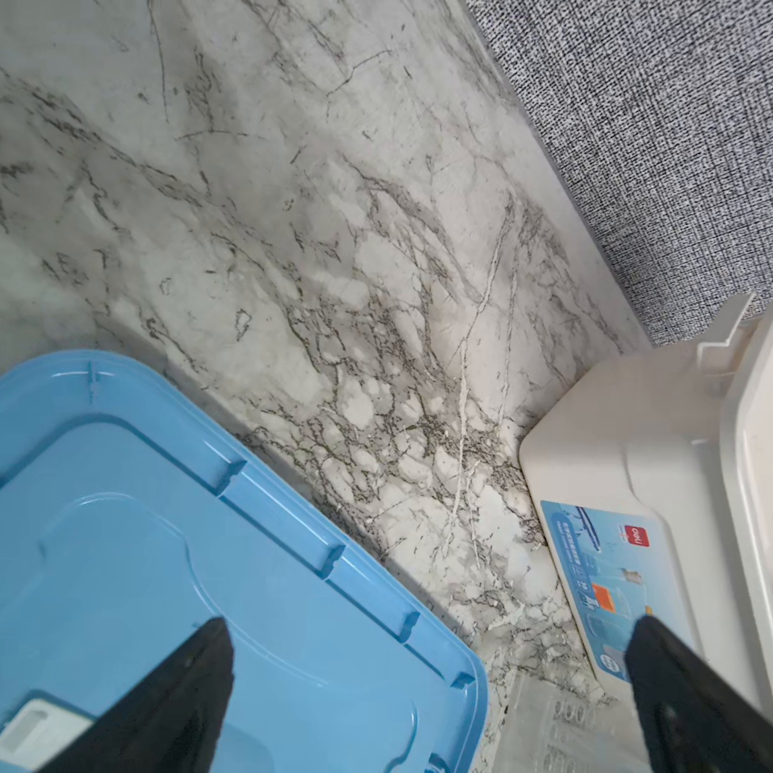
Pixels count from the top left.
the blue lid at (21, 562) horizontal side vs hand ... left
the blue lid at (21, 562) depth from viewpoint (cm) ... 16.5
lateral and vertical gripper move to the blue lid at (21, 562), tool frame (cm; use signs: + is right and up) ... [-15.4, -3.9]
